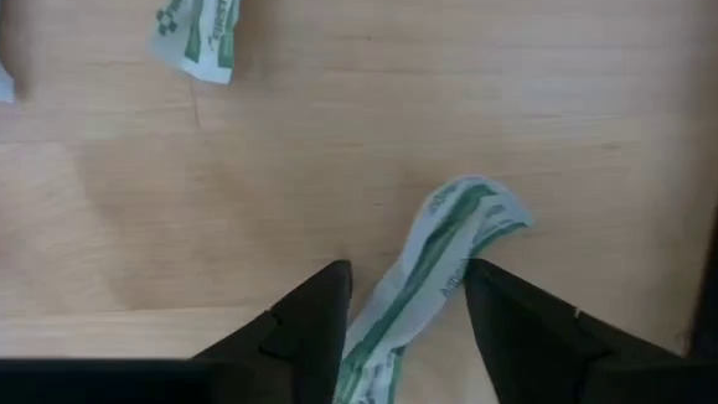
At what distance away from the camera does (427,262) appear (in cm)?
11.1

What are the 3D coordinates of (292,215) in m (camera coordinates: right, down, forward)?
(-0.017, 0.003, 0.104)

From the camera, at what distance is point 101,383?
3.5 centimetres

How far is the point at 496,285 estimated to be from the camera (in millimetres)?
86

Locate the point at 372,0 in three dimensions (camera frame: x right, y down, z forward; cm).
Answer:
(0.3, -4.7, 9.3)

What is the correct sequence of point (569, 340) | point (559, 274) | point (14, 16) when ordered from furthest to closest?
point (559, 274) > point (14, 16) > point (569, 340)

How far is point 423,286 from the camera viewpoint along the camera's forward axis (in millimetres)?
111

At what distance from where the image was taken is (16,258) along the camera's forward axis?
10.2cm

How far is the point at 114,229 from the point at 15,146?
0.094 ft

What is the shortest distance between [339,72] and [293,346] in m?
0.064

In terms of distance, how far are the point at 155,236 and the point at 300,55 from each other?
0.191 feet

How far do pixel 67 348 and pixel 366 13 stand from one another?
0.119m

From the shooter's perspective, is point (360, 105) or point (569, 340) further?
point (360, 105)

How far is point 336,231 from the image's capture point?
0.105m

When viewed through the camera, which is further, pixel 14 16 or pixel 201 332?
pixel 201 332

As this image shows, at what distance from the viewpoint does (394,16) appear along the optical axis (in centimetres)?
9.4

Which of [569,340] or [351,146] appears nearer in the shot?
[569,340]

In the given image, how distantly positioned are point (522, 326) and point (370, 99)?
0.199ft

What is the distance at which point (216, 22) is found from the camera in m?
0.085

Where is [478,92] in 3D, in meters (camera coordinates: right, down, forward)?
(0.030, -0.027, 0.099)

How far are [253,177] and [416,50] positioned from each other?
50 mm

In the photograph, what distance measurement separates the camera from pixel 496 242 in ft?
0.376

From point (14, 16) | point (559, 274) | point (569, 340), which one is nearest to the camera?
point (569, 340)
